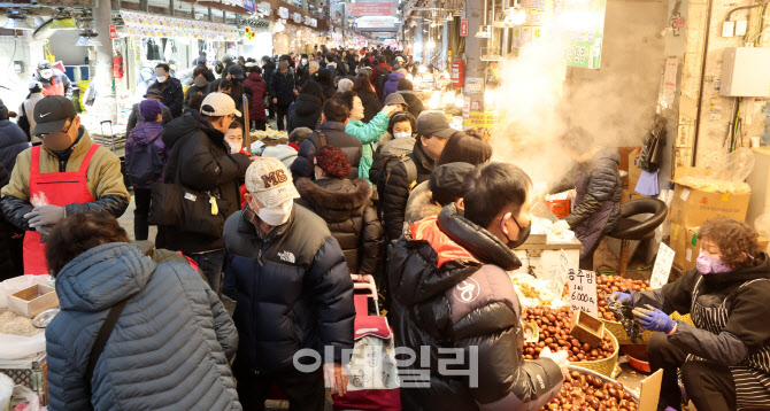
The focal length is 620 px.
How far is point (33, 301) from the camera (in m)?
3.64
